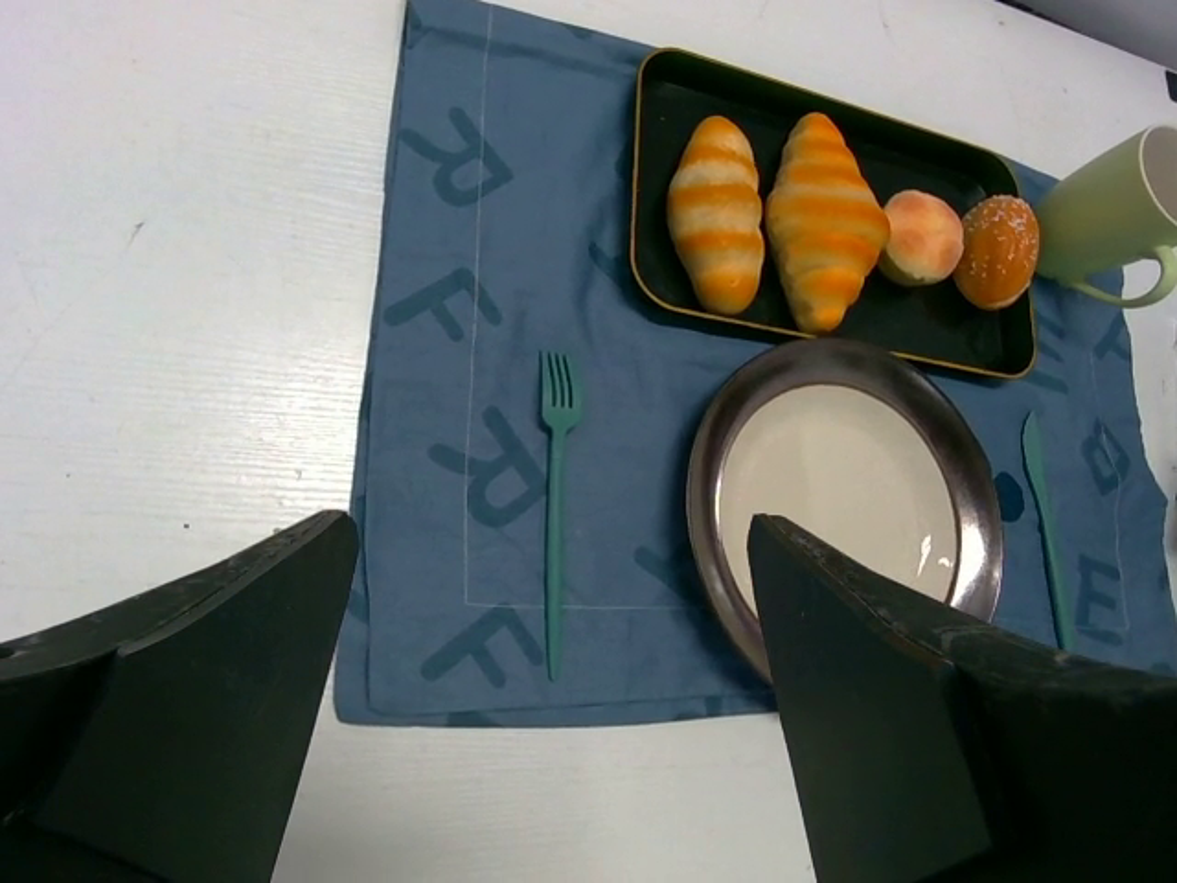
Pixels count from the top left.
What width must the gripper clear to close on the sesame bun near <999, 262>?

about 48 mm

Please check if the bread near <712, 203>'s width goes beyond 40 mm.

yes

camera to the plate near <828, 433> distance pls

about 448 mm

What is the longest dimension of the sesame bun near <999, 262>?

about 80 mm

